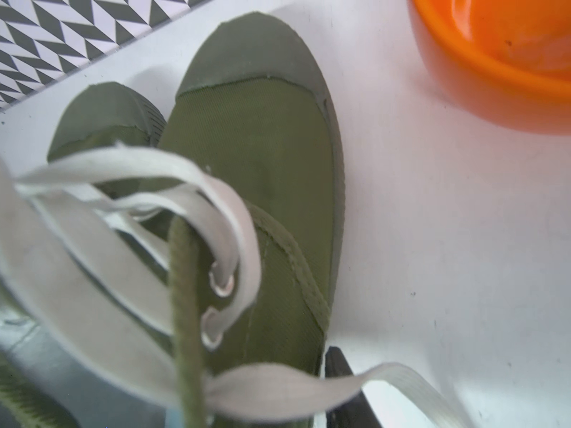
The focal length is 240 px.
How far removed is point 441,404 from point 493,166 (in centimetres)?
9.8

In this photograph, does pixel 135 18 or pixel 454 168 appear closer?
pixel 454 168

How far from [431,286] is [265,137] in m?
0.095

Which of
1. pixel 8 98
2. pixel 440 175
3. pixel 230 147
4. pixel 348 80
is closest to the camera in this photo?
pixel 230 147

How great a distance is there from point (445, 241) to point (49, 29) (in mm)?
364

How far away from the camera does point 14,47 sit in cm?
23.5

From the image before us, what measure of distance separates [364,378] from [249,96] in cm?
10.7

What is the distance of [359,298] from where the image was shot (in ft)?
0.393

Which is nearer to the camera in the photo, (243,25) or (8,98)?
(243,25)

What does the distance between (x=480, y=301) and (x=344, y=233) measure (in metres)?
0.061

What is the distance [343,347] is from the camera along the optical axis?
0.119 m

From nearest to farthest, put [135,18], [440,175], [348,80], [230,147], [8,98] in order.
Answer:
[230,147], [440,175], [348,80], [135,18], [8,98]

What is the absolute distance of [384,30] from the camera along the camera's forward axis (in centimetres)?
13.7

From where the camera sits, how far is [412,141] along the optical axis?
12.3 centimetres

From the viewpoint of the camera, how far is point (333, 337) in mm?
121

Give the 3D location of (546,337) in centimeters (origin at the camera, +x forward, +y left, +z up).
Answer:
(9.8, -10.0, -4.4)

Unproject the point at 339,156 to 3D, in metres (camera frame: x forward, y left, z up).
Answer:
(0.115, -0.025, 0.025)

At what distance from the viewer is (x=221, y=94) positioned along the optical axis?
0.108m

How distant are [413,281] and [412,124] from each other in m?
0.071

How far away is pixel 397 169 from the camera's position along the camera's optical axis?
124 mm

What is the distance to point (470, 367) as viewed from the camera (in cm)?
10.4

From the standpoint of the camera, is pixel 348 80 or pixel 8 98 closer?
pixel 348 80

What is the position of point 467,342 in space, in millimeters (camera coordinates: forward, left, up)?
(105, -76, -51)
